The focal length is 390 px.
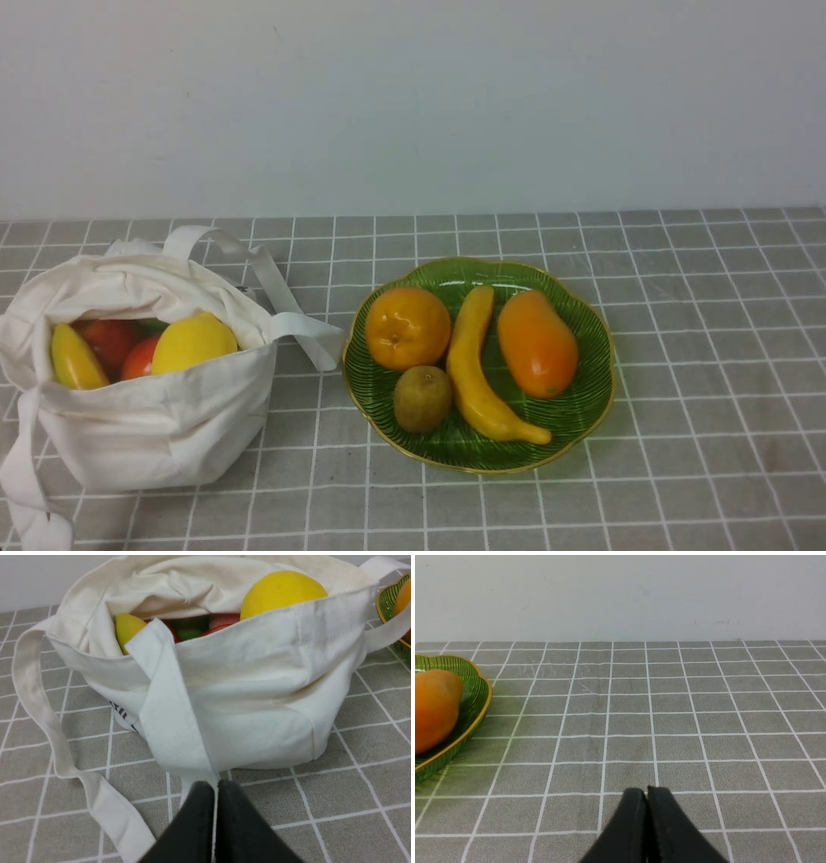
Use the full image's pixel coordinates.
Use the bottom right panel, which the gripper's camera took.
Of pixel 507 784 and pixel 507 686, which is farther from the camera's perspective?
pixel 507 686

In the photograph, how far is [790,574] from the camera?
0.506 m

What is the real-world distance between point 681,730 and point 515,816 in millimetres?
180

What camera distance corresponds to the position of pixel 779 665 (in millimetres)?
498

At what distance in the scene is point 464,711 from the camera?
409 millimetres

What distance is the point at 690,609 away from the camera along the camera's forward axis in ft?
1.772

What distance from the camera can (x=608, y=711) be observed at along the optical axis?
0.425 m

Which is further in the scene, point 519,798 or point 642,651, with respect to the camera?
point 642,651

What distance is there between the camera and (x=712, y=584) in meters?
0.518

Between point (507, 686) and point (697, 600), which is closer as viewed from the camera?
point (507, 686)

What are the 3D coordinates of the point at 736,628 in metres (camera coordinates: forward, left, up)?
(0.555, -0.167, 0.115)

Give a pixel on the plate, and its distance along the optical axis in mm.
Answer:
(475, 713), 394 mm

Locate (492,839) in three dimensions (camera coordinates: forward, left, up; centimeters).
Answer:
(29.1, 9.5, -9.7)

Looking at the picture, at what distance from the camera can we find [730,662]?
51.3 cm

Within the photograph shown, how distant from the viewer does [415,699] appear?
0.354 m

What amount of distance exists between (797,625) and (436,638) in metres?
0.522

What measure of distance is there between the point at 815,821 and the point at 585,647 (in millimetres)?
374

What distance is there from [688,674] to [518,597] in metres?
0.256
